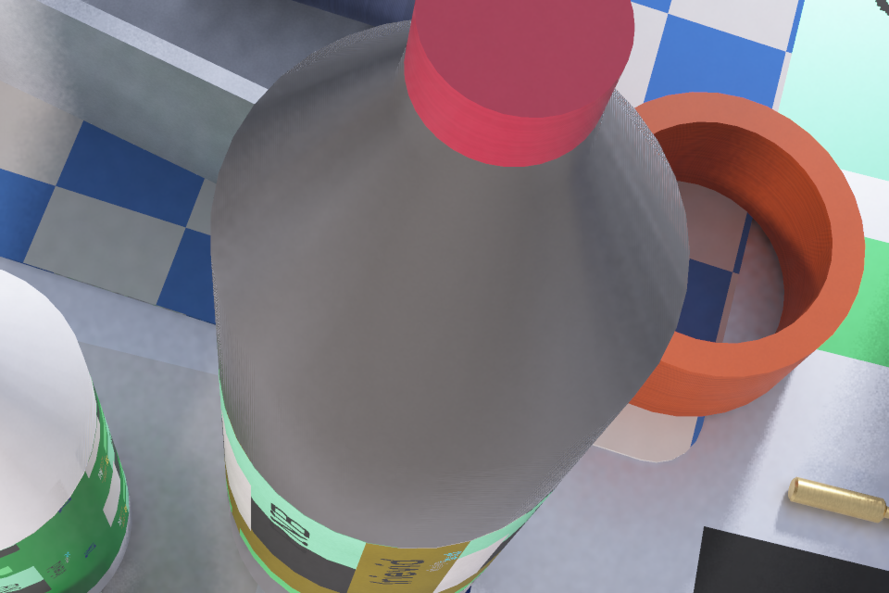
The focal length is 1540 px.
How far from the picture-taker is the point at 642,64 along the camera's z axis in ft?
1.850

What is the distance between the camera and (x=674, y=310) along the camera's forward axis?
0.911ft

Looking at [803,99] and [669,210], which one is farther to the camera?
[803,99]

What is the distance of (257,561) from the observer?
44.7cm

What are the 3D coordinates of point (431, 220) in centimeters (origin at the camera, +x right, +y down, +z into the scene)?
(-0.2, -1.1, 23.1)

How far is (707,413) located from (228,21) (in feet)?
0.709

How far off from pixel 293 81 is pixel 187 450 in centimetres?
24.6

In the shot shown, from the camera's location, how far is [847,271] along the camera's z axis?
0.493 meters

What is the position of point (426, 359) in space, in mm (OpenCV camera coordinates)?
(-3, 10, 249)

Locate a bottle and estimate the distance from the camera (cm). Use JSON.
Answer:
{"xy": [434, 288], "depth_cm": 23.9}

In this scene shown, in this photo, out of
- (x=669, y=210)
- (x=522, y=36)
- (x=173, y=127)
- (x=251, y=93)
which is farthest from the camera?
(x=173, y=127)

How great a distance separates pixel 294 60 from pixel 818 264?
0.636ft

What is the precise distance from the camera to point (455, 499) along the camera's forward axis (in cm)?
29.2

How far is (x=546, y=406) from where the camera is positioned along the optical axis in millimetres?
261

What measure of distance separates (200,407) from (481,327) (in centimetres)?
27.5

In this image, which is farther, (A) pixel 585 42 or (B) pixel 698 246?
(B) pixel 698 246

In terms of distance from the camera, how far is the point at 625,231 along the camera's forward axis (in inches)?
9.82

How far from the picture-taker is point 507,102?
0.666 feet
